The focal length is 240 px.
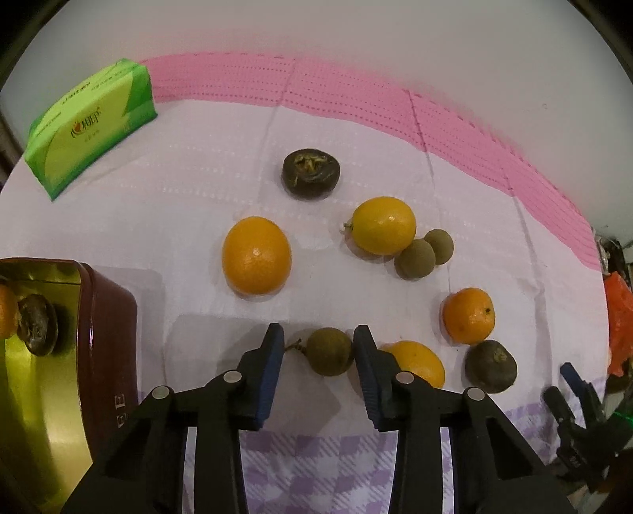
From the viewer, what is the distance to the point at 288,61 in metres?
0.239

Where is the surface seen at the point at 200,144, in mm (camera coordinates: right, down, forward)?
(-96, -101, 165)

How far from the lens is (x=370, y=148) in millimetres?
198

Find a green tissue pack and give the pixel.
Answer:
[90,123]

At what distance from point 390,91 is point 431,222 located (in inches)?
8.44

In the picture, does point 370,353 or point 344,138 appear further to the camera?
point 344,138

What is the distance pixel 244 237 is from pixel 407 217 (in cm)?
9.4

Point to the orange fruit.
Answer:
[419, 362]

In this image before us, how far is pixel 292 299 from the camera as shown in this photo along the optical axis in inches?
5.44

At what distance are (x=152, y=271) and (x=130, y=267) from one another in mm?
19

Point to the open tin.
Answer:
(106, 316)

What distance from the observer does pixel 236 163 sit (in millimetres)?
164

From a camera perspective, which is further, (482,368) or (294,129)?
(294,129)

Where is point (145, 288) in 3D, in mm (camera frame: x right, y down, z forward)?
(-105, 13, 121)

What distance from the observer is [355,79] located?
0.819ft

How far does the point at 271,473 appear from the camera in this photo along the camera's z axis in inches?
3.86

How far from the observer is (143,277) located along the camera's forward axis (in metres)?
0.123

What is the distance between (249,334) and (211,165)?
0.125 metres

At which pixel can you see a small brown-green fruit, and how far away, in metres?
(329, 351), 0.114 metres

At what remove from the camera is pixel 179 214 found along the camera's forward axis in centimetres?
14.2

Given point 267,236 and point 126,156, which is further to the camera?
point 126,156

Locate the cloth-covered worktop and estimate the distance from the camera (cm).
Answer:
(197, 190), 15.0 cm
